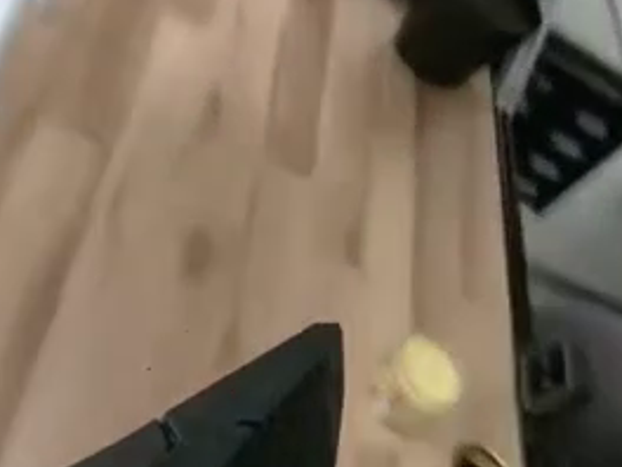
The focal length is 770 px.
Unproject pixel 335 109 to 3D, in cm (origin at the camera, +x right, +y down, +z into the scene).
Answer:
(2.2, -10.0, 62.3)

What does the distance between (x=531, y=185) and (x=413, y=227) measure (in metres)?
0.454

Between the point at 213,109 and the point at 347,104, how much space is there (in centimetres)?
12.4

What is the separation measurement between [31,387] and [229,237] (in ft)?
0.500

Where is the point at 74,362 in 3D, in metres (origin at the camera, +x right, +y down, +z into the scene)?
(-0.118, 0.066, 0.420)

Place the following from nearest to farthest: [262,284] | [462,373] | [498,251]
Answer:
[262,284], [462,373], [498,251]

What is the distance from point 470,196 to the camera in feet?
2.131

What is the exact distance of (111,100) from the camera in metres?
0.522

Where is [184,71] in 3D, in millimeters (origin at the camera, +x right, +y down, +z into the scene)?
(-86, -114, 566)

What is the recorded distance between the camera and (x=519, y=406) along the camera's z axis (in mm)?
546

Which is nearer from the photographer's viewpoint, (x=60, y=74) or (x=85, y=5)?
(x=60, y=74)

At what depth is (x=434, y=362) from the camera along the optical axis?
48.2cm

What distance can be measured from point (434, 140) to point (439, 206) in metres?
0.074

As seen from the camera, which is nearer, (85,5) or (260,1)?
(85,5)

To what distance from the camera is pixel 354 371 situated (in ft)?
1.632

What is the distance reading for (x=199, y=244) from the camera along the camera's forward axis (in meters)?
0.494

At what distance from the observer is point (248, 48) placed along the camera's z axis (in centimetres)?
61.1

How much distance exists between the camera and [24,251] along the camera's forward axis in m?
0.440

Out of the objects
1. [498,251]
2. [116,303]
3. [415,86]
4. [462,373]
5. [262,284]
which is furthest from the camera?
[415,86]

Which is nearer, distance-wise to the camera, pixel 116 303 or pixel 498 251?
pixel 116 303

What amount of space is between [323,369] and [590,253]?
2316 mm

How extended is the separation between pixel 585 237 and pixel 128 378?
2.079 metres

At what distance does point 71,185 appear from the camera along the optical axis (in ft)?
1.557
